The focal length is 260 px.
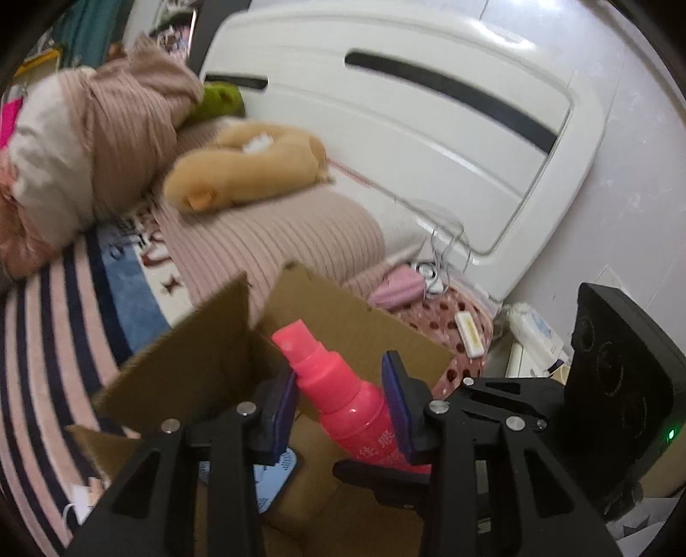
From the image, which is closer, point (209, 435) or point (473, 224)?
point (209, 435)

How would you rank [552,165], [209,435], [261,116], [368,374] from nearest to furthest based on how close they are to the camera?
1. [209,435]
2. [368,374]
3. [552,165]
4. [261,116]

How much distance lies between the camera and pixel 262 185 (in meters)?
0.39

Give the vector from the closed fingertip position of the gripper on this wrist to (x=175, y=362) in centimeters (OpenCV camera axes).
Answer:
(-10.3, 1.0, 0.4)

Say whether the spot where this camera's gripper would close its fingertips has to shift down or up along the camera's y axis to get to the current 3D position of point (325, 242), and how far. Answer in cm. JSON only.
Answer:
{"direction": "up", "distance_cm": 10.0}

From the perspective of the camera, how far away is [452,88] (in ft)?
1.28

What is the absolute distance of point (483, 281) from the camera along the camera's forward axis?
1.659 feet

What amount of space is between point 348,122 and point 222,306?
1.919 feet

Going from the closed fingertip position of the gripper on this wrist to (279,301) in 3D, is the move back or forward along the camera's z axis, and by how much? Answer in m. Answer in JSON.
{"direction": "forward", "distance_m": 0.076}

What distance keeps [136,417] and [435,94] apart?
664 millimetres

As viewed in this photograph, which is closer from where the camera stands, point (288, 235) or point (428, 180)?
point (288, 235)

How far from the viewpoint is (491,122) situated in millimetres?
379

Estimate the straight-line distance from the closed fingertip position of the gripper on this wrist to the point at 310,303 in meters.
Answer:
0.08

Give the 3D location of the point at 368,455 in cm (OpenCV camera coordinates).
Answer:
(1.1, 7.4, 10.0)

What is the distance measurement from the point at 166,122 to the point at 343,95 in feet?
1.38

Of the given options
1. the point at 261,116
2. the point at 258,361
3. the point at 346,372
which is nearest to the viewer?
the point at 346,372

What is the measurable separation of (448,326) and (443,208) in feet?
0.82

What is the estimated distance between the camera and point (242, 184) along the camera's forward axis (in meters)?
0.37

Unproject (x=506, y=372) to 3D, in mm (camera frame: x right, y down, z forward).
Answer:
(353, 177, 465)

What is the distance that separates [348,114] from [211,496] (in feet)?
2.28

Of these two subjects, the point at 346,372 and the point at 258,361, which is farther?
the point at 258,361

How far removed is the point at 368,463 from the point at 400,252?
39.0cm

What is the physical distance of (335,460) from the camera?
243mm

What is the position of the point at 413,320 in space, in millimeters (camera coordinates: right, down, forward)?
(118, 51, 425)

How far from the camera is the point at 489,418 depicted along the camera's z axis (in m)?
0.11

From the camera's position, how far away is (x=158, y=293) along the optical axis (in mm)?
328

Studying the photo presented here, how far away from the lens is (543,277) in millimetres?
520
